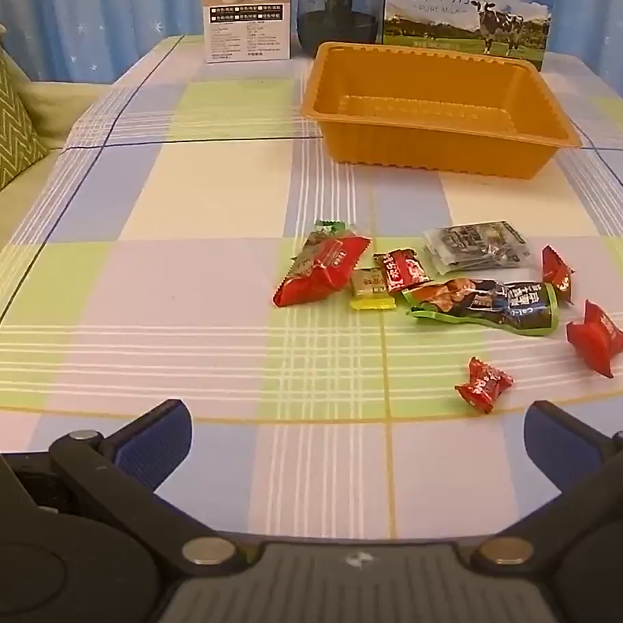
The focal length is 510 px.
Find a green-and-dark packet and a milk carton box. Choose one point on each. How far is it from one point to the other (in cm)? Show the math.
Green-and-dark packet: at (485, 307), depth ≈ 35.0 cm
Milk carton box: at (468, 3), depth ≈ 68.9 cm
Gap across the image ≈ 45.1 cm
Depth gap = 68.9 - 35.0 = 33.9 cm
Total distance = sqrt(gap across the image^2 + depth gap^2) = sqrt(45.1^2 + 33.9^2) = 56.4 cm
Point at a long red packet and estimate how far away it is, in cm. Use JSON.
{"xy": [321, 269], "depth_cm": 34.0}
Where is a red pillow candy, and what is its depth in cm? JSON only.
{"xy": [598, 337], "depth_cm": 31.2}
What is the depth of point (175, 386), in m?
0.309
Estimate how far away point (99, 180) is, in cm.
47.6
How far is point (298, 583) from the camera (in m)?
0.054
